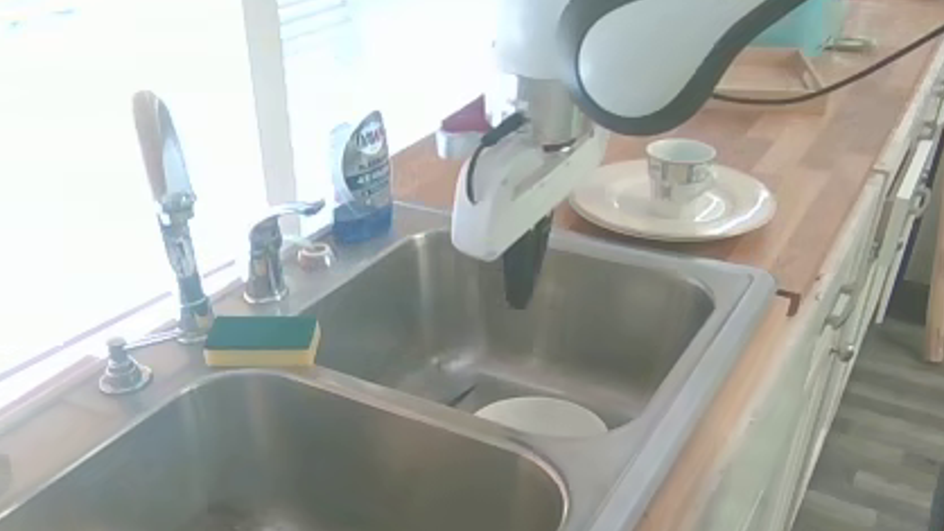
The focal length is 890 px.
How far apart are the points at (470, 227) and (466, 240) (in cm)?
1.3
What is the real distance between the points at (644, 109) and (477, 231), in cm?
17.0
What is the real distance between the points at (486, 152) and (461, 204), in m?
0.042
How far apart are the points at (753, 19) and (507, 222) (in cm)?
23.6
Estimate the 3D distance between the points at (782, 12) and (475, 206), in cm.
24.3
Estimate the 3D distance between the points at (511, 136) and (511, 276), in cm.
15.1
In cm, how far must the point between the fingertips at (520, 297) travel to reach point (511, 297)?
1.1
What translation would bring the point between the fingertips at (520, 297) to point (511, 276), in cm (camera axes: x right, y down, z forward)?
-1.1, -1.6, -2.5
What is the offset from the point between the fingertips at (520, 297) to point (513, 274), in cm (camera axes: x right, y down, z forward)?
-0.9, -1.7, -2.9
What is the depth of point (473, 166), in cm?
63.0
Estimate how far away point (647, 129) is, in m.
0.547
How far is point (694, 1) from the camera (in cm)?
49.1
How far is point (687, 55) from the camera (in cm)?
50.4
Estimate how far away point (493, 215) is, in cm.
65.3
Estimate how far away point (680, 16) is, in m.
0.495
